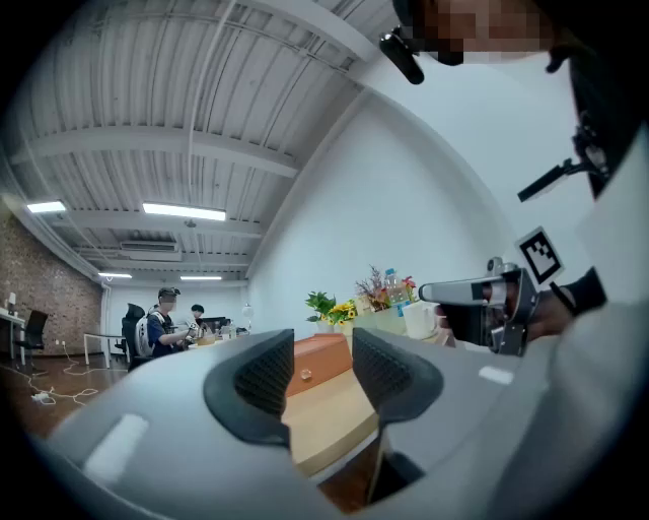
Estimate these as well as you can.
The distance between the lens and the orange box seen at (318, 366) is twenty-seven centimetres.
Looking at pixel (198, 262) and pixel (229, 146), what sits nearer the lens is pixel (229, 146).
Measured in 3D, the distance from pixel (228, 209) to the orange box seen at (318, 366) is three hundred thirty-eight centimetres.
